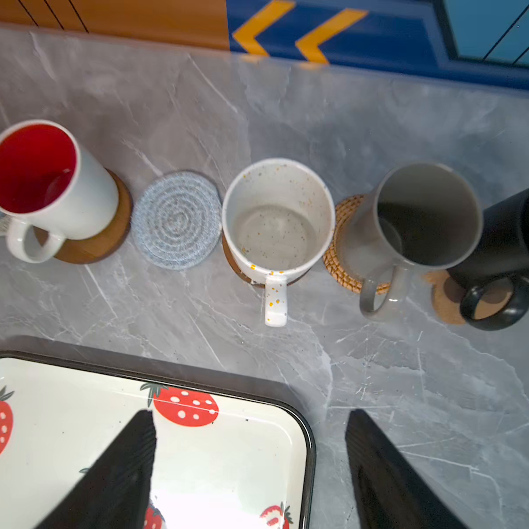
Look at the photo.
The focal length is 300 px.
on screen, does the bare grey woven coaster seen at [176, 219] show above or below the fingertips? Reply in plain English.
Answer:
In the picture, the bare grey woven coaster seen at [176, 219] is above the fingertips.
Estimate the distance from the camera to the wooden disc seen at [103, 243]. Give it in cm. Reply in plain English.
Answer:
The depth of the wooden disc seen at [103, 243] is 32.7cm.
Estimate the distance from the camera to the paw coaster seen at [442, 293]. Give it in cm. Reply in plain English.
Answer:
The depth of the paw coaster seen at [442, 293] is 32.2cm.
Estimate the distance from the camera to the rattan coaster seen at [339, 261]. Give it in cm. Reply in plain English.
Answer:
The depth of the rattan coaster seen at [339, 261] is 32.5cm.
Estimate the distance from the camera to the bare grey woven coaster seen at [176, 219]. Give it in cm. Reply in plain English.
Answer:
The depth of the bare grey woven coaster seen at [176, 219] is 33.8cm.
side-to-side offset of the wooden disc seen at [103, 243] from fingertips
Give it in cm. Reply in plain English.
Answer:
Compared with the fingertips, the wooden disc seen at [103, 243] sits off to the side by 16.3cm to the left.
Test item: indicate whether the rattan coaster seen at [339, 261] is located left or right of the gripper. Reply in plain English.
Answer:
For alignment with the rattan coaster seen at [339, 261], the direction of travel is right.
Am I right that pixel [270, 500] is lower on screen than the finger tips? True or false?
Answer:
True.
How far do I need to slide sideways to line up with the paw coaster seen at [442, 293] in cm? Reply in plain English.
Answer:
The lateral offset of the paw coaster seen at [442, 293] from the gripper fingertips is 20.6cm to the right.
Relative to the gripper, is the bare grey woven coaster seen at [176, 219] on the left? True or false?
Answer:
true
